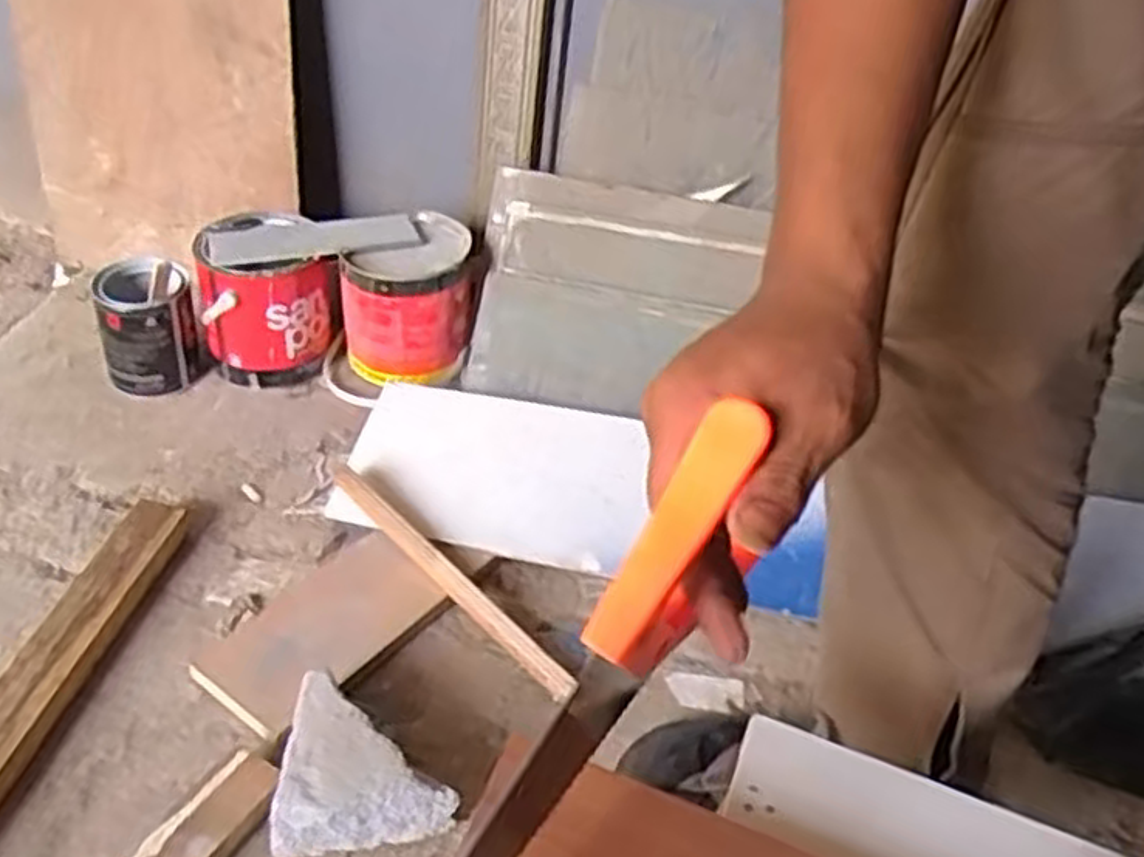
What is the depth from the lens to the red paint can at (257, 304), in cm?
124.7
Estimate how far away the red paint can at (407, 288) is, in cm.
122.9
